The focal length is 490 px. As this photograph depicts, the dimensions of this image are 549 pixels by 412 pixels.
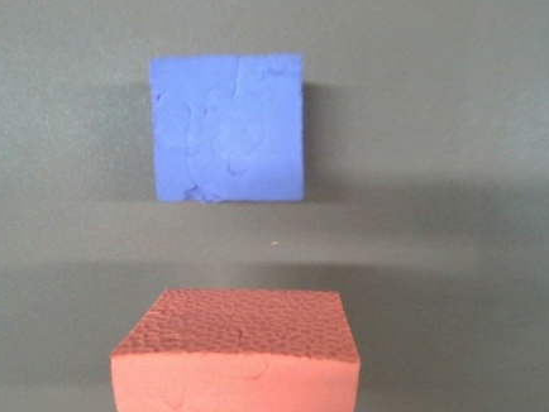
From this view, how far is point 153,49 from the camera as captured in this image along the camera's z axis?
25.4 cm

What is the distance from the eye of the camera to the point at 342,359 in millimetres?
117

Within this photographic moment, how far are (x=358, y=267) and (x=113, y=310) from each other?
0.14 metres

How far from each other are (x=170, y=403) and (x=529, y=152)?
0.749 feet

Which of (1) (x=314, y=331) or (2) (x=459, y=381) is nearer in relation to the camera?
(1) (x=314, y=331)

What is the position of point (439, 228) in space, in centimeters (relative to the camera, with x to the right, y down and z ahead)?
(8.9, 1.2, 26.4)

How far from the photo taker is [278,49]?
10.03 inches

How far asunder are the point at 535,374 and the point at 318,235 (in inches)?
5.90

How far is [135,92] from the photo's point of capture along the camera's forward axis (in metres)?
0.26

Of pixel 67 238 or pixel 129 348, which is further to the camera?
pixel 67 238

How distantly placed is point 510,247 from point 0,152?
27.7 centimetres

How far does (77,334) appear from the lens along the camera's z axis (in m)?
0.27

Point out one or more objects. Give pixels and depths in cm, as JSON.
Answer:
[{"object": "orange block", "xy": [235, 372], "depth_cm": 11.6}]

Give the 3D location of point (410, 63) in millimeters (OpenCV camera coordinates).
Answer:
(69, -72, 256)

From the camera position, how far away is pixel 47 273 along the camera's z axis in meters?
0.27

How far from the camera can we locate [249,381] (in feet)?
0.38

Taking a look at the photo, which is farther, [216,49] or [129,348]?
[216,49]

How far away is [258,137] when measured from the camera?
0.661 ft
